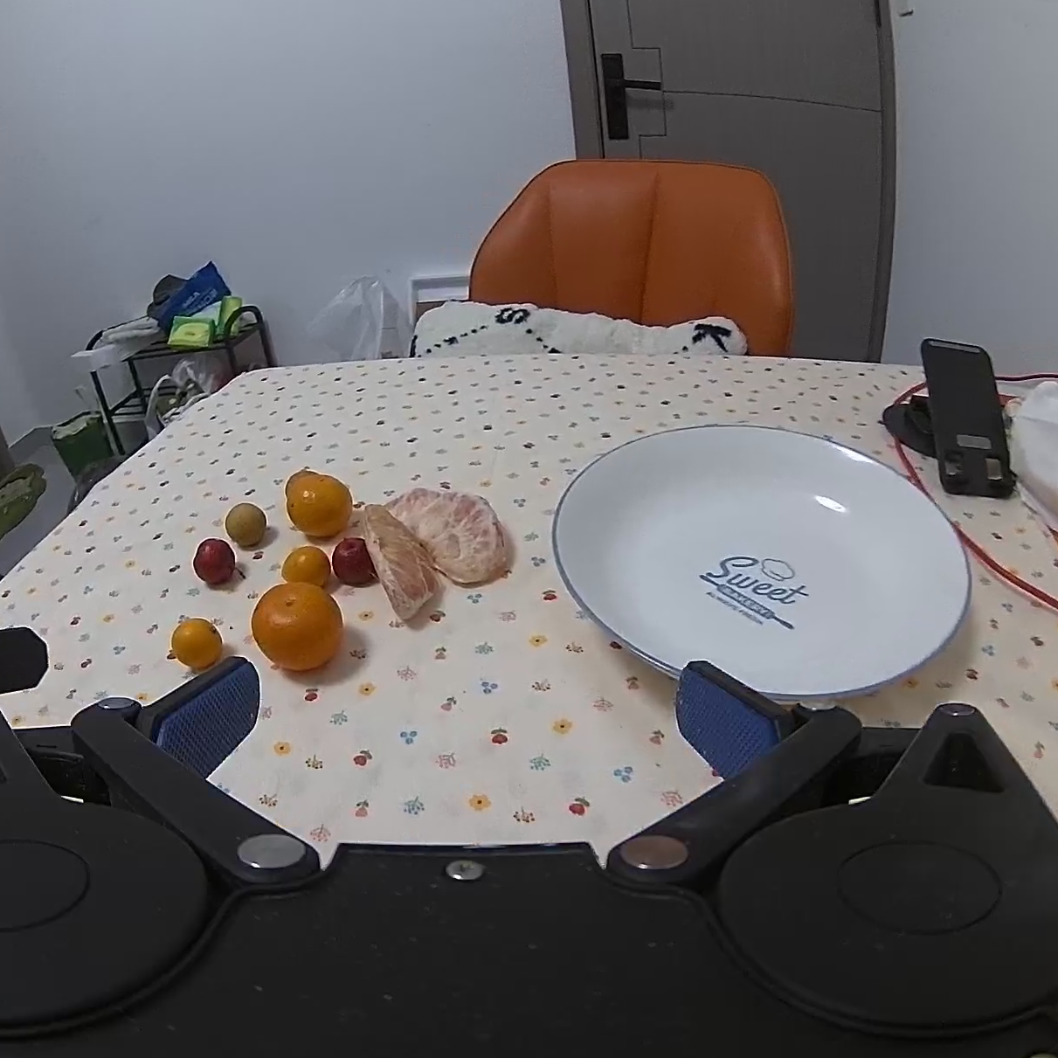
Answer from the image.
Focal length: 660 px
Can you estimate how wide the larger orange near <297, 623> actually is?
Approx. 0.042m.

What distance is the white plate from the camera at?
Approx. 0.315m.

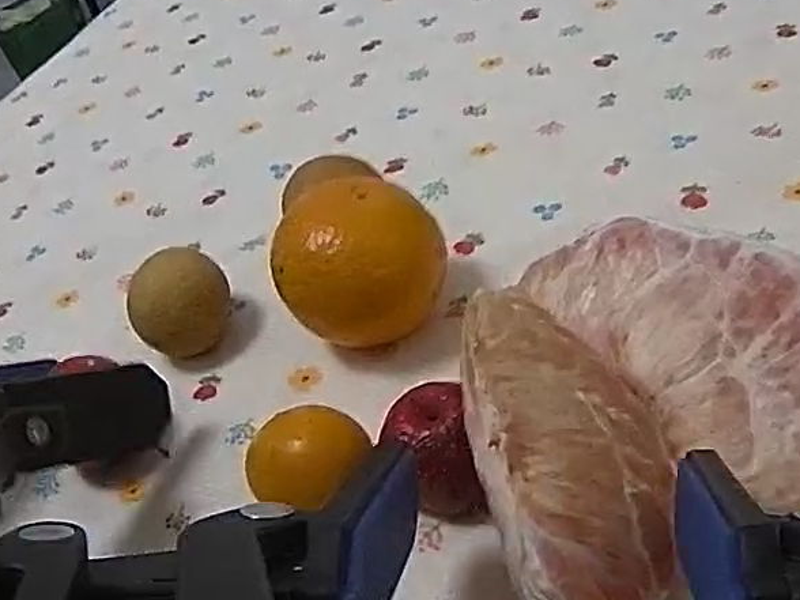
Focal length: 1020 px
What distance is the larger orange near <359, 256> from the camera at?
Approx. 0.212m.

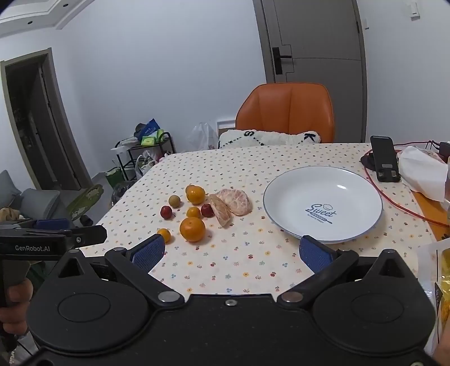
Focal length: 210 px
What distance is the dotted cloth from the camera at?
Approx. 0.297m.

